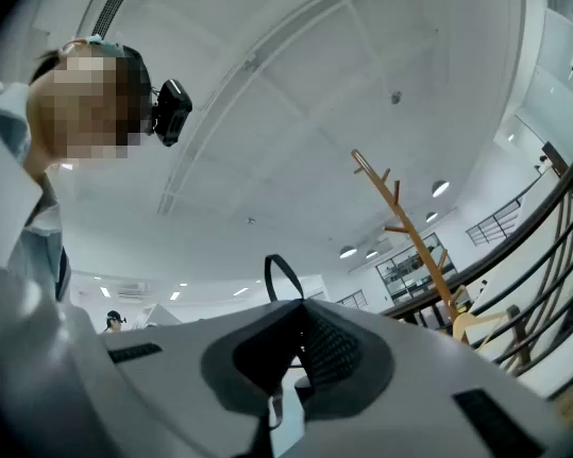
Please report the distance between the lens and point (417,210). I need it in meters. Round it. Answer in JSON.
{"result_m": 5.0}

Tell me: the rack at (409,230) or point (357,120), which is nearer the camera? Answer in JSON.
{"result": "rack at (409,230)"}

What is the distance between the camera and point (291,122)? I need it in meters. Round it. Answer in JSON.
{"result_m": 2.2}

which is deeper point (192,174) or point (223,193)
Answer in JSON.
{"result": "point (223,193)"}

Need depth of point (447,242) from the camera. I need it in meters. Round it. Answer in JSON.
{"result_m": 4.5}

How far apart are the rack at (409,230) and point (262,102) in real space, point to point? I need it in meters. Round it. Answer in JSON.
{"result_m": 2.3}

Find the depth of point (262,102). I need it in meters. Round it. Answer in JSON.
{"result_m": 1.8}

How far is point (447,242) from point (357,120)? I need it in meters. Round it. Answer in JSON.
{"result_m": 6.0}

